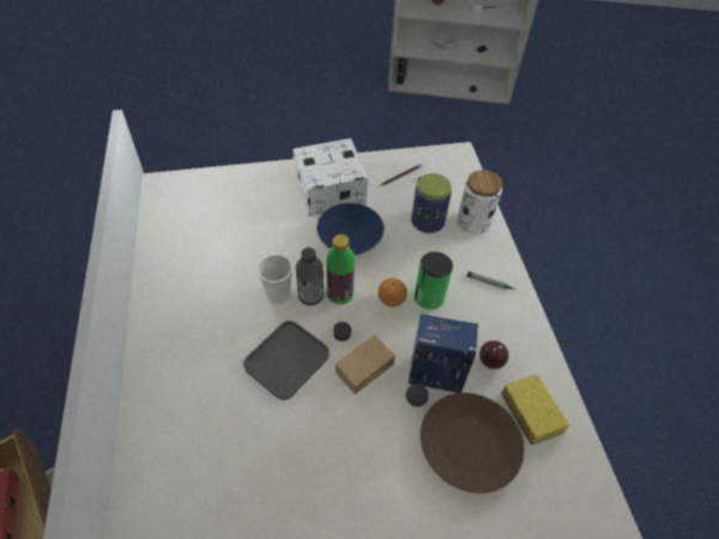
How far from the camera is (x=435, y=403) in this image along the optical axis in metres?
1.100

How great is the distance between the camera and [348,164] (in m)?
1.382

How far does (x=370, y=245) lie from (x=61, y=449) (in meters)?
0.745

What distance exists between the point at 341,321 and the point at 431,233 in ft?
1.067

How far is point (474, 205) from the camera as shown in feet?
4.279

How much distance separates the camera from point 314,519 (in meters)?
0.994

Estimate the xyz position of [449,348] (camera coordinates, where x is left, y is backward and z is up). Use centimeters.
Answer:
(-15.3, -101.9, -13.4)

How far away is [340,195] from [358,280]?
219mm

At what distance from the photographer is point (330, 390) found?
1.134 metres

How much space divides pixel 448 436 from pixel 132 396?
59.7 centimetres

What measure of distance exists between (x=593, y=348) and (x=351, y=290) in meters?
1.380

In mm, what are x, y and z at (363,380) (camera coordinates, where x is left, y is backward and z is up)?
(-6, -1111, -208)

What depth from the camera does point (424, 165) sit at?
152.3 centimetres

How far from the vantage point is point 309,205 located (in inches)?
54.03

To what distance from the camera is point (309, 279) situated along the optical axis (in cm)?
117.2

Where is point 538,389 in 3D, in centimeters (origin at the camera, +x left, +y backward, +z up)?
(-33.1, -111.6, -22.1)

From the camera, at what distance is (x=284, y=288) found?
1203 mm

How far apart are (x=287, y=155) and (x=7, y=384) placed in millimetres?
1553
